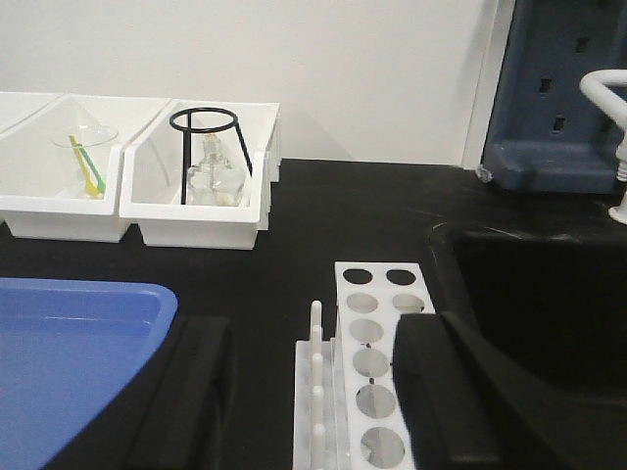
Question: Give me the depth of pixel x=571, y=273.
A: 94 cm B: 63 cm
Answer: B

Question: How far is pixel x=80, y=162 beyond pixel x=53, y=445 as seen from the camera?
A: 23 cm B: 12 cm C: 45 cm
Answer: A

Question: Work out how far pixel x=427, y=46 is from the camera's viewpoint.
A: 70 cm B: 43 cm C: 115 cm
Answer: A

